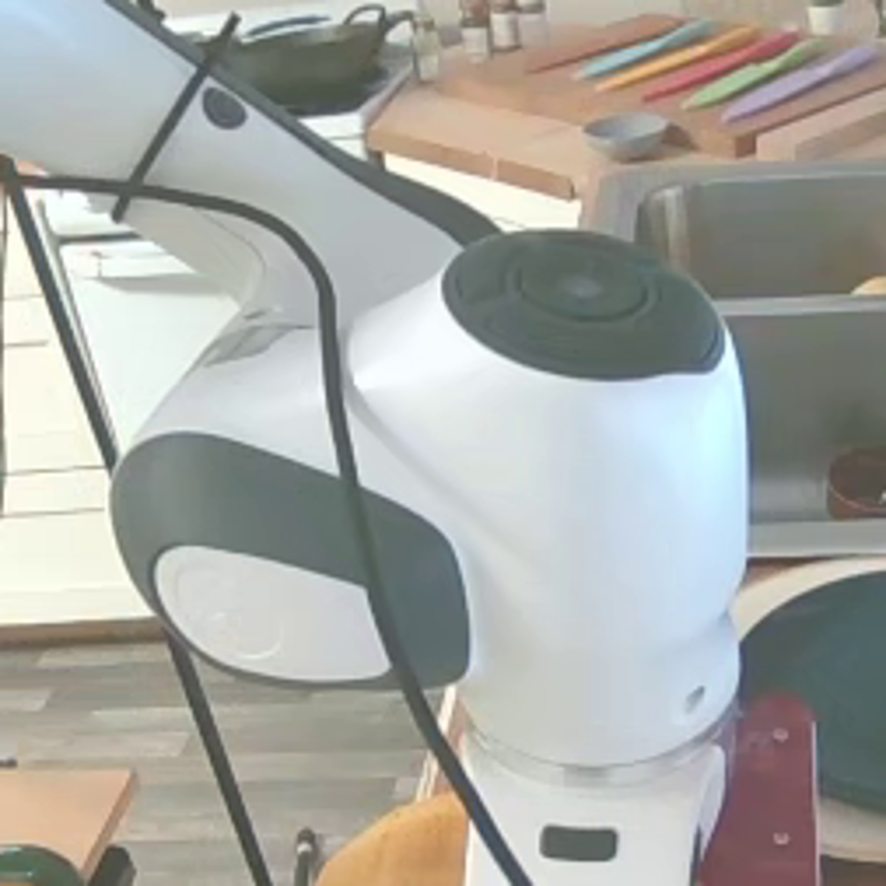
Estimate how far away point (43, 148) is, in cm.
42.6
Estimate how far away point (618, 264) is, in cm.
34.7
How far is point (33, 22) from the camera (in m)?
0.393
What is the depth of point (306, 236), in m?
0.436
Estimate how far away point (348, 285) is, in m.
0.406
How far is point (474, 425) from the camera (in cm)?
32.9
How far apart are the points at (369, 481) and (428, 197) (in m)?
0.144
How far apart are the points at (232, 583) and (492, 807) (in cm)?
10.1
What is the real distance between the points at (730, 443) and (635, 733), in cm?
9.1
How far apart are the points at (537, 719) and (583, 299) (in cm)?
12.2
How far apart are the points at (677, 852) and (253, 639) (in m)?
0.133
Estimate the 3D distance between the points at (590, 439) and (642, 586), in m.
0.045
